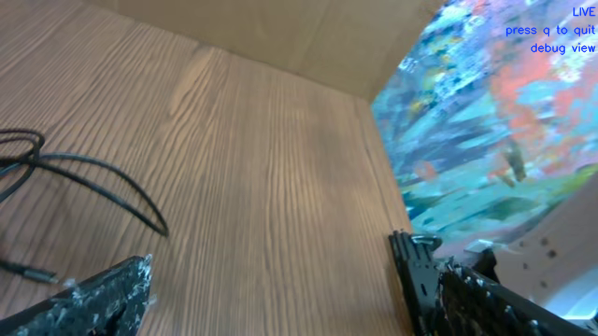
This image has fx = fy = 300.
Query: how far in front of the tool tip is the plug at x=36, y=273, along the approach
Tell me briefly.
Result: That'd be 13.0 cm.
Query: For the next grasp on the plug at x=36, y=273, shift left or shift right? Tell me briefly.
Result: Easy: left.
